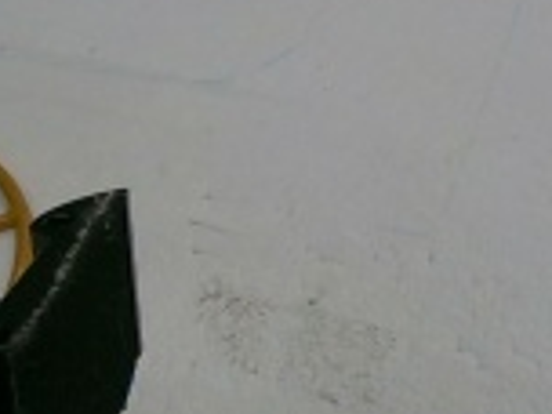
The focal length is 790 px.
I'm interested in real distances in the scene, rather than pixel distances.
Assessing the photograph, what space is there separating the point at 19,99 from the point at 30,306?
0.216 m

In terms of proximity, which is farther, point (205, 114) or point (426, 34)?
point (426, 34)

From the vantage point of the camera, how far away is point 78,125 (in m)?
0.261

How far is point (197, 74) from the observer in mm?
276

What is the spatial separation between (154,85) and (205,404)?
0.134 m

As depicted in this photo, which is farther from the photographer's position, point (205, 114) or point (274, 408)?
point (205, 114)

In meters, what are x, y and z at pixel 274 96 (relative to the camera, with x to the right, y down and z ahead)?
(0.000, -0.036, 0.260)

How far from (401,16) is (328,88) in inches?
2.07

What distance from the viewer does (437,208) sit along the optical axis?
8.35 inches

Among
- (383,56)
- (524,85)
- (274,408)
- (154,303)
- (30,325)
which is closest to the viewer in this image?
(30,325)

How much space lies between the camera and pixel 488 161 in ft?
0.736

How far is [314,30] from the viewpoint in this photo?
0.953 feet

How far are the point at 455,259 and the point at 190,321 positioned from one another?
6.7cm

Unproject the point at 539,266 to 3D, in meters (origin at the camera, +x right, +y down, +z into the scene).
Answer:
(0.065, 0.015, 0.192)

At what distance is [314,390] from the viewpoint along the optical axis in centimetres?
17.3

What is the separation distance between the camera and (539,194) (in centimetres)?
21.2

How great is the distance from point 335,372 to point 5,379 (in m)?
0.116

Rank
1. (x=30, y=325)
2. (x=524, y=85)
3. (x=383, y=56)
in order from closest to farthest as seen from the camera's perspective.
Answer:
(x=30, y=325)
(x=524, y=85)
(x=383, y=56)

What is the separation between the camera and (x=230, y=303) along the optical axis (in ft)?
0.639

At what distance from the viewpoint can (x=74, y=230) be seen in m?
0.090

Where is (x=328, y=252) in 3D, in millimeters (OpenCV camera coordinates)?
(14, 12, 204)

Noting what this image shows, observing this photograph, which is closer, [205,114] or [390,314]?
[390,314]
